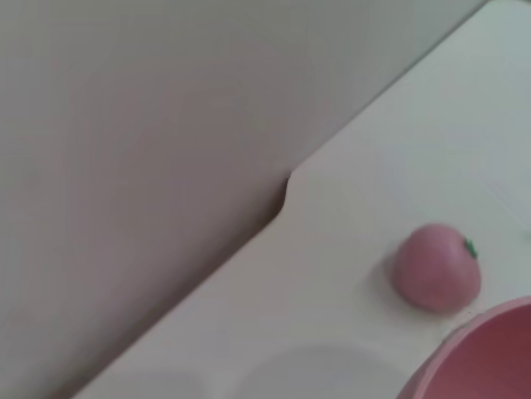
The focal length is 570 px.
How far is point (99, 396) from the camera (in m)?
0.390
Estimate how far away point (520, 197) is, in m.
0.493
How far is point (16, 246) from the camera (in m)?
0.305
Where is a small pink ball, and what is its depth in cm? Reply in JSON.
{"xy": [435, 274], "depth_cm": 40.0}
